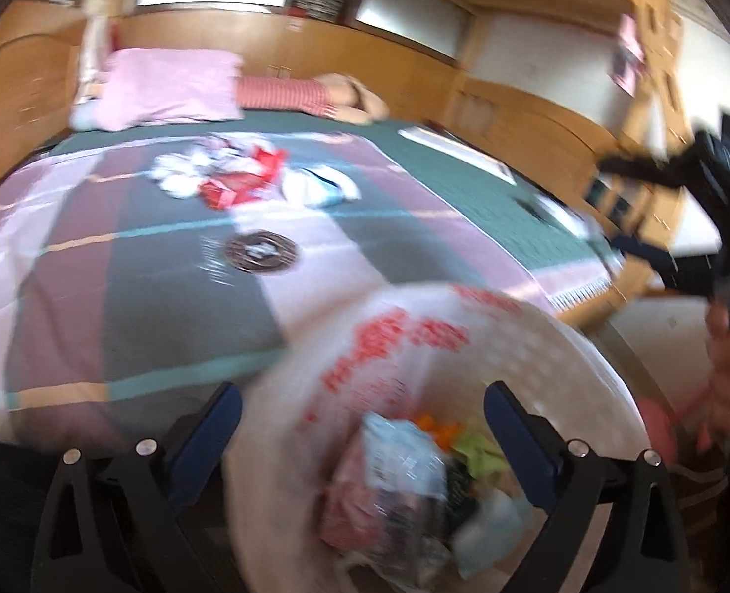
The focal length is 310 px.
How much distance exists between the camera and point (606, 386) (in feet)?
0.572

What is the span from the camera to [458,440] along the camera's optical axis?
0.270 meters

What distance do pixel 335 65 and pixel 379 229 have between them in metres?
1.375

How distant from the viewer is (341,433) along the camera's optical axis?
231 millimetres

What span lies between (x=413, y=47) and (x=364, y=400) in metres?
1.885

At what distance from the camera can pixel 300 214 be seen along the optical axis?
1.294ft

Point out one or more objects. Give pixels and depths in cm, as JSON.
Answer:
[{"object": "light blue mask", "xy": [493, 528], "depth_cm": 18.7}, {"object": "white bin bag", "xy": [424, 338], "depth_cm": 24.2}]

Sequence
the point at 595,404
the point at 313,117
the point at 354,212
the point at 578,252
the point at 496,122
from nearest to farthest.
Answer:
the point at 595,404
the point at 354,212
the point at 578,252
the point at 313,117
the point at 496,122

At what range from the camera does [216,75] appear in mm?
734

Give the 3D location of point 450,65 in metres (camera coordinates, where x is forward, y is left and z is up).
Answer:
(1.460, -0.547, 1.466)

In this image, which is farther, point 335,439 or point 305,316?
point 305,316

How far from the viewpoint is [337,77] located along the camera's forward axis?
1.070m

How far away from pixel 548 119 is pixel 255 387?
1599 mm

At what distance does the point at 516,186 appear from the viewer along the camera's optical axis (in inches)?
41.99

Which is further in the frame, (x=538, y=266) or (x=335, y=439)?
(x=538, y=266)

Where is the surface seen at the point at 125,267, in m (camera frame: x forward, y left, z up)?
(0.236, 0.242, 0.030)

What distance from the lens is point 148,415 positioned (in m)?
0.166

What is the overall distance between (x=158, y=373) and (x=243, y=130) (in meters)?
0.735
